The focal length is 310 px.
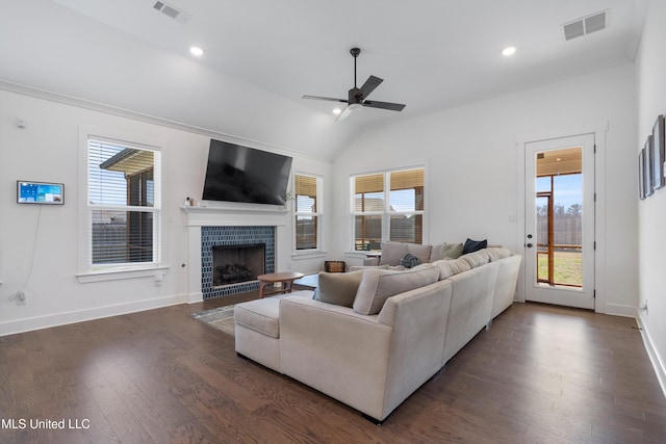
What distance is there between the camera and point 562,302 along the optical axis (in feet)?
14.6

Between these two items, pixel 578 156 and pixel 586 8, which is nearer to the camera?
pixel 586 8

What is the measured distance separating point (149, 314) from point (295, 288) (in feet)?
7.29

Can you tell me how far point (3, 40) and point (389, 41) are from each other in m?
3.91

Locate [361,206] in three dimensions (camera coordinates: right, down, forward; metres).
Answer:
(0.64, -0.35, 6.87)

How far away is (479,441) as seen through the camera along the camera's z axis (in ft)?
5.62

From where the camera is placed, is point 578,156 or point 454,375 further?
point 578,156

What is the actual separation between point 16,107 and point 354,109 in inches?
149

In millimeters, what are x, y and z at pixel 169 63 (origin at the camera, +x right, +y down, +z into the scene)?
(-2062, -1990, 3883)

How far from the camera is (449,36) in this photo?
11.3 ft

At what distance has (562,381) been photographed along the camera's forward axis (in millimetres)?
2379

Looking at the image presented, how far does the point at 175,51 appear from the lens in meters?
3.78

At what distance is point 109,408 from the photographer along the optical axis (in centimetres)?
204

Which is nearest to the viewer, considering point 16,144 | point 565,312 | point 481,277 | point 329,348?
point 329,348

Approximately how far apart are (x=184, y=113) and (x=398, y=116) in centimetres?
374

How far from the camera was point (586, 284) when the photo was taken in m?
4.27

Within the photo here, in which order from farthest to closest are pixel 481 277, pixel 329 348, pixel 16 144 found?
pixel 16 144 → pixel 481 277 → pixel 329 348

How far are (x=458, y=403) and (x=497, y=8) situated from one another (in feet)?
11.5

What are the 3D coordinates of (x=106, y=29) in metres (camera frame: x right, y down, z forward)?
(-2.40, -2.05, 3.28)

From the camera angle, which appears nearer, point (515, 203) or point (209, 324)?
point (209, 324)

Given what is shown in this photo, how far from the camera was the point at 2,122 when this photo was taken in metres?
3.35

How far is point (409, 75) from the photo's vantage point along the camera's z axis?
4340 millimetres

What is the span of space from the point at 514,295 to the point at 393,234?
2.39 meters
